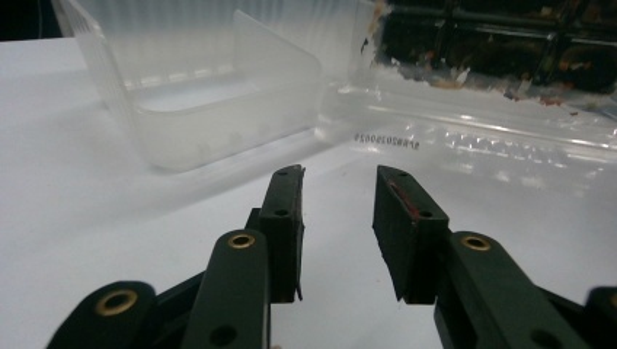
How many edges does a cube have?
A cube has twelve edges.
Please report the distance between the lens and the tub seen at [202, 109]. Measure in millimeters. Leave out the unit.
193
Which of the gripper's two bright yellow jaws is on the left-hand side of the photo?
Neither; both jaws are black.
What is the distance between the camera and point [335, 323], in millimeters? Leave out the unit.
157
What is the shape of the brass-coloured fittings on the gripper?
The brass-coloured fittings are ring-shaped.
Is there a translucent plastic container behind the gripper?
Yes, a translucent plastic container is visible behind the gripper.
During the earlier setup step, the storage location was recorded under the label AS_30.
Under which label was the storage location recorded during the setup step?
The storage location was recorded under the label AS_30.
